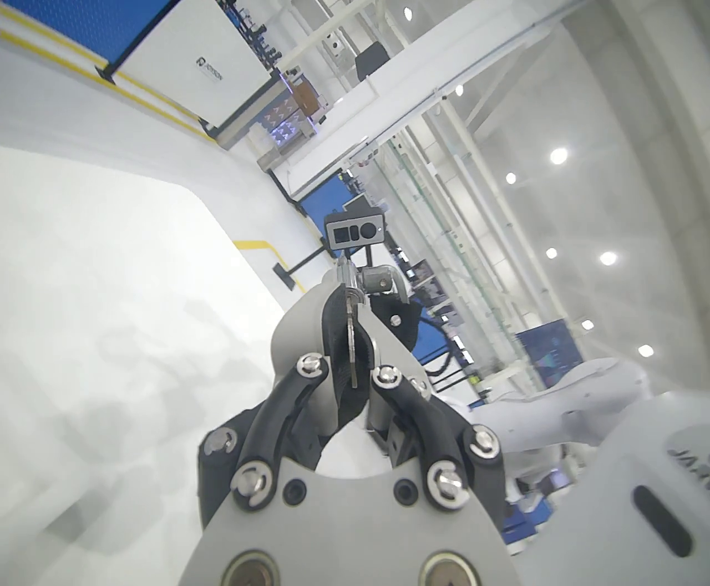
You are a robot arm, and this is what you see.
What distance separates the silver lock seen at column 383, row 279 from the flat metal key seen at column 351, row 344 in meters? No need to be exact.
About 0.12m.

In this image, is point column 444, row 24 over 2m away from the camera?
Yes.

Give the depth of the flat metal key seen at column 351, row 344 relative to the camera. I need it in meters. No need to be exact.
About 0.12m.

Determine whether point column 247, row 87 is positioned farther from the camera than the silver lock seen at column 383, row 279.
Yes.

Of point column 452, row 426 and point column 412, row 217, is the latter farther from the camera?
Yes.

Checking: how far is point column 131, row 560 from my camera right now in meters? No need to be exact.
About 0.20m.

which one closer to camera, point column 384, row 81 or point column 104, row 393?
Point column 104, row 393.

